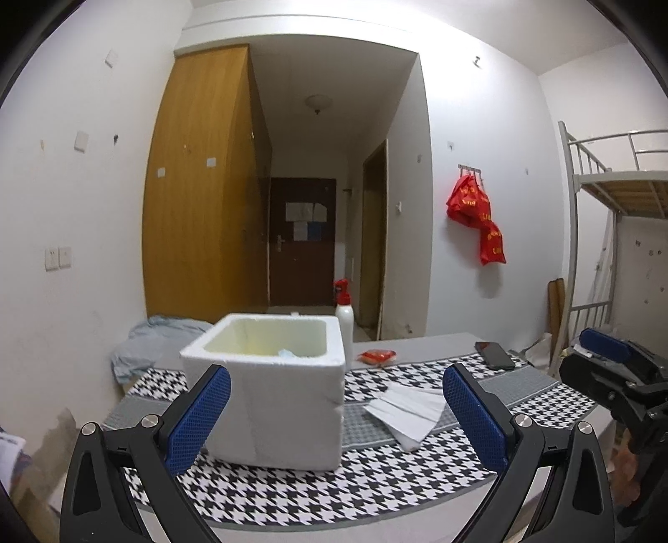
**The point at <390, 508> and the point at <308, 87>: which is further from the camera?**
My answer is the point at <308, 87>.

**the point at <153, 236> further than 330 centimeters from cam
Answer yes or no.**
no

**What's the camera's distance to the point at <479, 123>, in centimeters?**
It's about 139 centimeters away.

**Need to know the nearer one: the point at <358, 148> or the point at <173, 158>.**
It's the point at <173, 158>.

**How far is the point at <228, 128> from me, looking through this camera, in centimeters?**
About 128 centimeters.

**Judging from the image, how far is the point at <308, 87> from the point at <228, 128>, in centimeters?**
Roughly 123 centimeters in a straight line.

